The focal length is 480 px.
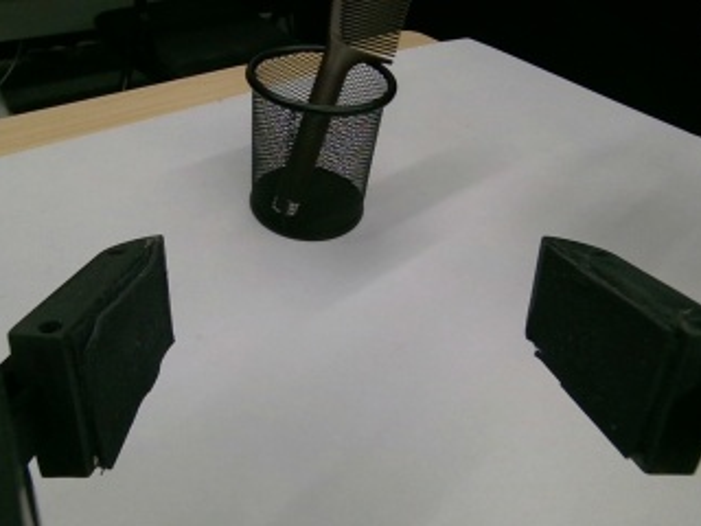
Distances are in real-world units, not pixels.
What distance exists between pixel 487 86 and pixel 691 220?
0.821 ft

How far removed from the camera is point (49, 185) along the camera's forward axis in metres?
0.324

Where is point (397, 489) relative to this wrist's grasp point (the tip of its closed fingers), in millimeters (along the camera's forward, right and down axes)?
(102, 18, 100)

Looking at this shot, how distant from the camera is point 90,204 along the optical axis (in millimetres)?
317

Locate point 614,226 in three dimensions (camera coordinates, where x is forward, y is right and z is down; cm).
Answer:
(38.9, 20.8, -2.9)

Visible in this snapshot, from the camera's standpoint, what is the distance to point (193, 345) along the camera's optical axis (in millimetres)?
251

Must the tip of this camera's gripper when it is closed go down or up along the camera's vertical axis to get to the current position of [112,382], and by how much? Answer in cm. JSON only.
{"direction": "down", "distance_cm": 1.7}

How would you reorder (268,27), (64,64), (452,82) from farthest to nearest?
(64,64), (268,27), (452,82)

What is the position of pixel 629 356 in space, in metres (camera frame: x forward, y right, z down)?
(0.080, 0.045, 0.015)

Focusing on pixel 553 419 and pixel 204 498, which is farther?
pixel 553 419

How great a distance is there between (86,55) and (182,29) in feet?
3.201

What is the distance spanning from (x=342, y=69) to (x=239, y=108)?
0.169 metres

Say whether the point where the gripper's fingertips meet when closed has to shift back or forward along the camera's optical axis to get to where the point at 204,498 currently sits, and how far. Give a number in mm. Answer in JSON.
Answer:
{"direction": "forward", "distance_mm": 85}

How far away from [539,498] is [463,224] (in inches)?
7.67

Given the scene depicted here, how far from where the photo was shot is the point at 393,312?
289 millimetres

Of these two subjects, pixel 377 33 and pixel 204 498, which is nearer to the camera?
pixel 204 498

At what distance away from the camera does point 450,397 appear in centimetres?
25.3

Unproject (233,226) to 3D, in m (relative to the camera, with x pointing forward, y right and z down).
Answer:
(0.323, -0.081, -0.025)

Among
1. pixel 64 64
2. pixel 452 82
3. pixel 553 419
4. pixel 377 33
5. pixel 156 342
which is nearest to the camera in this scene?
pixel 156 342

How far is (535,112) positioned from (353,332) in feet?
1.211

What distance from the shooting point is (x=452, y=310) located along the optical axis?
0.299 metres

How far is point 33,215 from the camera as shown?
0.300 metres

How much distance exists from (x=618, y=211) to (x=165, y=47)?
0.971m

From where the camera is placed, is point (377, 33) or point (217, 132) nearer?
point (377, 33)

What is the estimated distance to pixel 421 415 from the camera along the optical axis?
0.797ft

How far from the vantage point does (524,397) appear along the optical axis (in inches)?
10.28

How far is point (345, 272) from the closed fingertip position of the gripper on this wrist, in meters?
0.195
